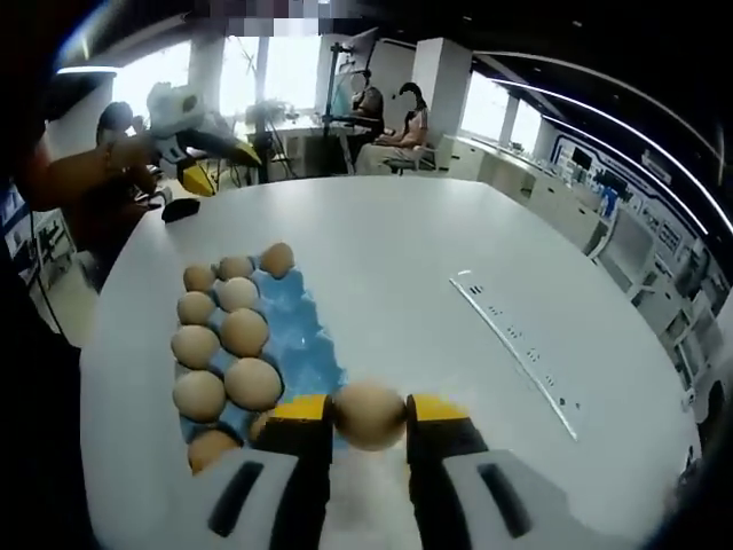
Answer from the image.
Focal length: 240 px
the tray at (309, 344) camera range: 20.1 centimeters
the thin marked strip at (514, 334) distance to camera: 27.2 centimeters
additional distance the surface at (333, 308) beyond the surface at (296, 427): 19.9 centimeters
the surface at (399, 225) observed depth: 44.1 centimeters
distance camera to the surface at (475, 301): 31.0 centimeters
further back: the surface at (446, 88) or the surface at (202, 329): the surface at (446, 88)
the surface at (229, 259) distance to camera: 23.0 centimeters
